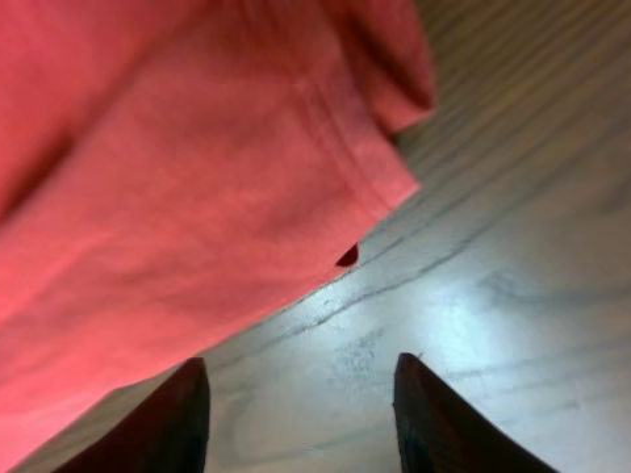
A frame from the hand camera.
> Length of the straight line joining the surface at (312, 430) and the surface at (559, 438)?
[A] 9.0 in
[B] 2.5 in
[C] 17.0 in
[D] 4.7 in
D
> From the viewpoint of this shot, is the surface at (312, 430) under 5 in away?
[A] Yes
[B] No
B
> Straight-line distance, the surface at (300, 315) to the surface at (178, 379)?
[A] 2.2 in
[B] 1.1 in
[C] 0.5 in
[D] 4.6 in
D
